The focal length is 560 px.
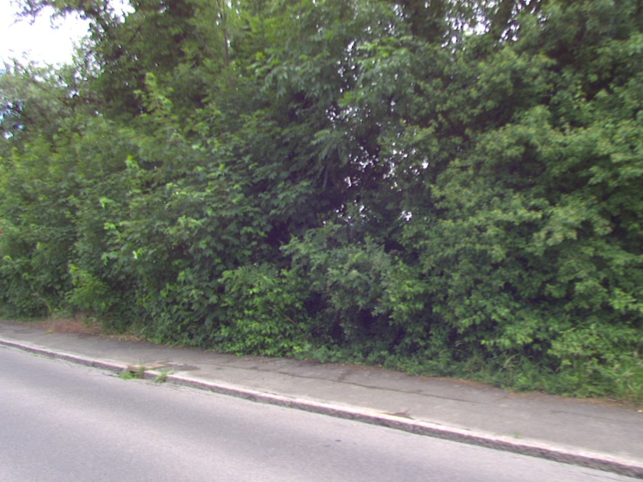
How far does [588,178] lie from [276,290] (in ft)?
17.3

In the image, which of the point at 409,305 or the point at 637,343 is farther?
the point at 409,305

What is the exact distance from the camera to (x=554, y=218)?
275 inches

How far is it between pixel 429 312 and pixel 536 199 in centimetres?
222

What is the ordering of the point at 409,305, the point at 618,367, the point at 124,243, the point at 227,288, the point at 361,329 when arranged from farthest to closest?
the point at 124,243 > the point at 227,288 > the point at 361,329 > the point at 409,305 > the point at 618,367

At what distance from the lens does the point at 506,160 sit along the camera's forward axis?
738 centimetres

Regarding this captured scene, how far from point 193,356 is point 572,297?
21.7ft

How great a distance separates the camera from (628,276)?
259 inches

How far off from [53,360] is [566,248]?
963cm

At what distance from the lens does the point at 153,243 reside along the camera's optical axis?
1137 cm

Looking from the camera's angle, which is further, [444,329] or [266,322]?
[266,322]

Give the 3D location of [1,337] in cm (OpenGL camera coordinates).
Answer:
(-839, -248, -1509)

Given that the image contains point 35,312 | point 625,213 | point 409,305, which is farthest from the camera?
point 35,312

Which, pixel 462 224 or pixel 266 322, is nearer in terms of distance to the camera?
pixel 462 224

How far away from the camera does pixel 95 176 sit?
51.4ft

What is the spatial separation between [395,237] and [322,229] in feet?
4.33

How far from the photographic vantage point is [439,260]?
28.2 feet

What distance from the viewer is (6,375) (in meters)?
9.39

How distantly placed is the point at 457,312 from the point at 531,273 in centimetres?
111

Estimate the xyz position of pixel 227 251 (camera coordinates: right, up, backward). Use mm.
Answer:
(-1876, -223, -11448)

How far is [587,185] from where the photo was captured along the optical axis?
7.17 metres

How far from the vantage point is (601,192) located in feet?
22.3

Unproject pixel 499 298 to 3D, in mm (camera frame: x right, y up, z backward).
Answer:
(2267, -710, -7076)
